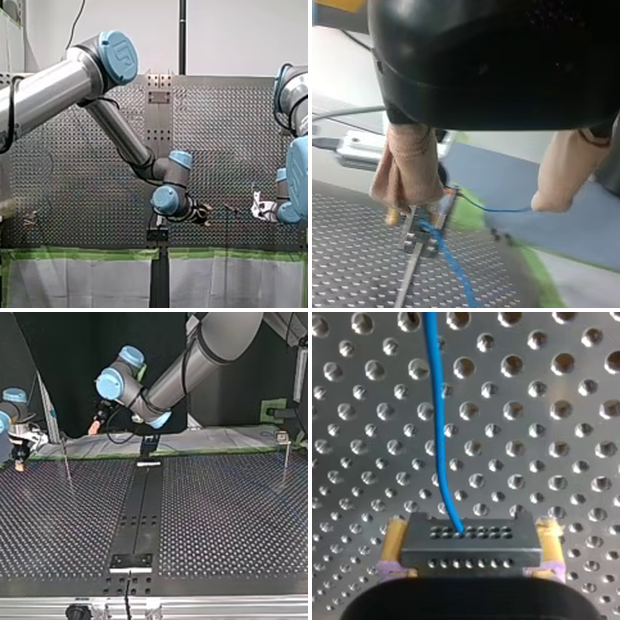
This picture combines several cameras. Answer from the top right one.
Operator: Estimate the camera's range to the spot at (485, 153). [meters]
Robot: 1.230 m
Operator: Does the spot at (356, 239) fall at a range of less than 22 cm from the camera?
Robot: no
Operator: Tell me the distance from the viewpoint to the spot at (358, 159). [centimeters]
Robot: 35.9 cm
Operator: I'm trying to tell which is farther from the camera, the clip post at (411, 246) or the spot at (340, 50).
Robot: the spot at (340, 50)
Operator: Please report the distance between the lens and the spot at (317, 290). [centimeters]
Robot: 39.4 cm
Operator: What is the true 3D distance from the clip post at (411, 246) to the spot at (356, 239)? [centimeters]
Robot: 24.2 cm
